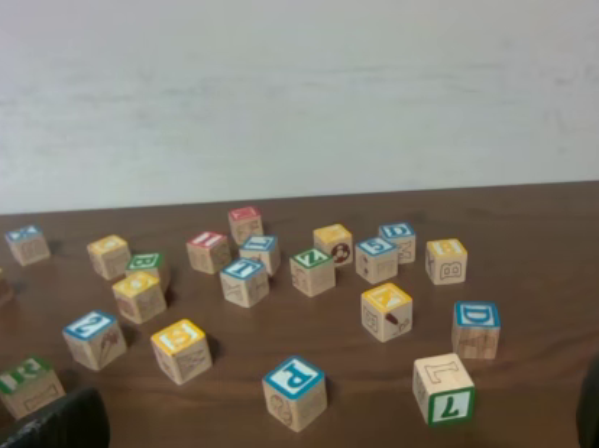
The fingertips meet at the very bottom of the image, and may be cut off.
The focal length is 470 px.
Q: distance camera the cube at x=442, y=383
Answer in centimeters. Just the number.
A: 29.0
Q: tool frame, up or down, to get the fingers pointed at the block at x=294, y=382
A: down
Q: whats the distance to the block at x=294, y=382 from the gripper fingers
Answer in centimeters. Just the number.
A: 20.7
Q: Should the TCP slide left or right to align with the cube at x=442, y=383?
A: right
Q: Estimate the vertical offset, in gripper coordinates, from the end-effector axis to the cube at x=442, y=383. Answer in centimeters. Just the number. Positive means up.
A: -12.0
